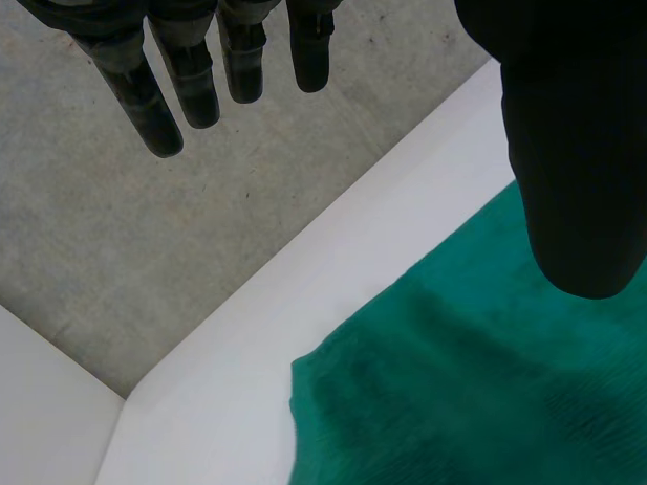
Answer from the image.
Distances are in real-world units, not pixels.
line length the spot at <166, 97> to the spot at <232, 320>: 33.0cm.
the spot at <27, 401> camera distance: 48.8cm.
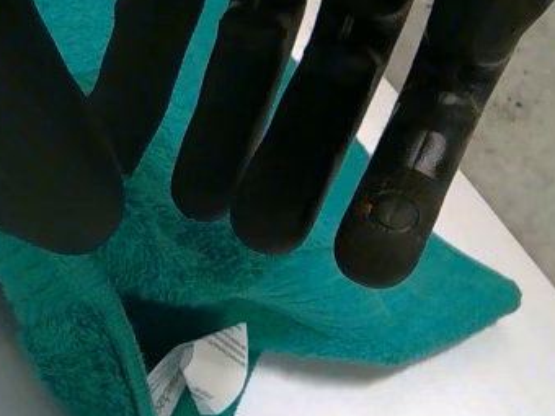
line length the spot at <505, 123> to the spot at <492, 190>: 6.5cm.
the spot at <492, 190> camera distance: 68.1cm.
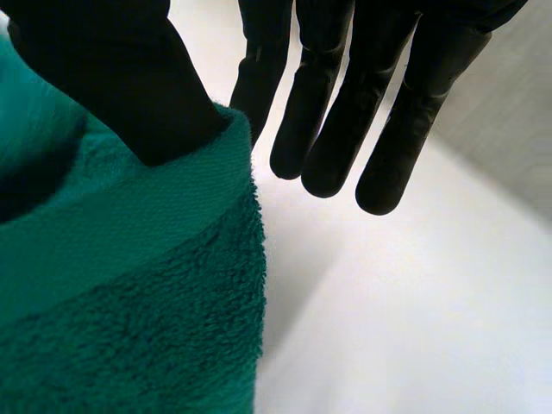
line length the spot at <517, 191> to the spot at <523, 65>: 20.4cm.
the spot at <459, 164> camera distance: 55.3cm.
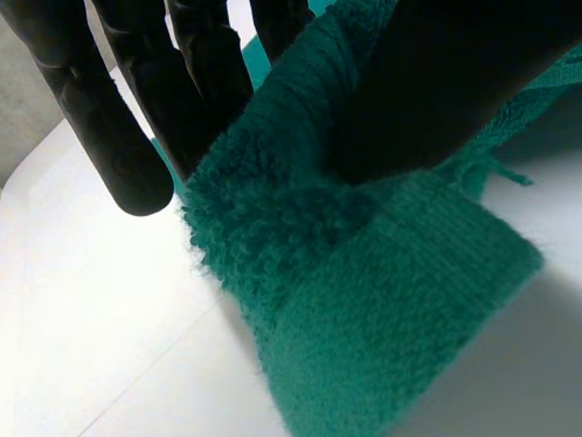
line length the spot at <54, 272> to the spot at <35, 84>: 34.2cm.
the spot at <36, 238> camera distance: 45.7cm.
